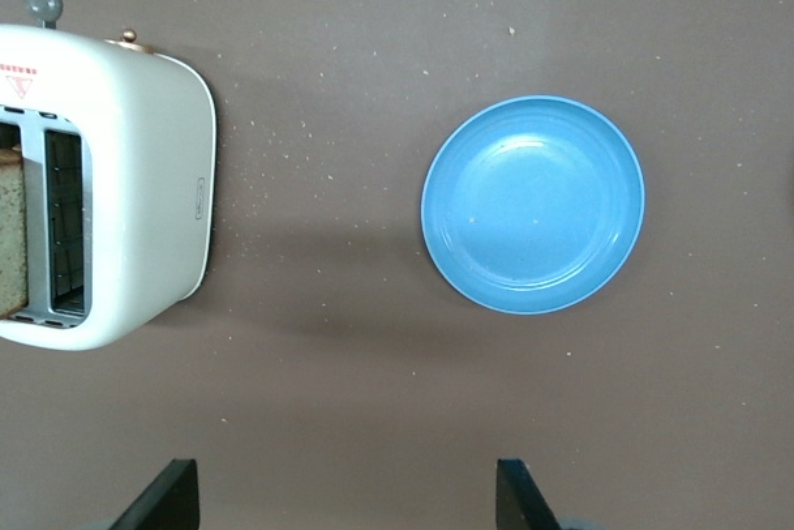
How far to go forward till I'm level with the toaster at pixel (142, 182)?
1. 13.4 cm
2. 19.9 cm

2

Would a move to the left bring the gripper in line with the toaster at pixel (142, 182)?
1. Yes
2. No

1

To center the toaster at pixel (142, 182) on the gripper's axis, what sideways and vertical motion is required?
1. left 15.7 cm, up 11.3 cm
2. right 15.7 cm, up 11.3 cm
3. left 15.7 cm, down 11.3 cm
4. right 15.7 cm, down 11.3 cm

1

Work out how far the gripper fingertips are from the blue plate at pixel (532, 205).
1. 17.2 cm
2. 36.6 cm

2

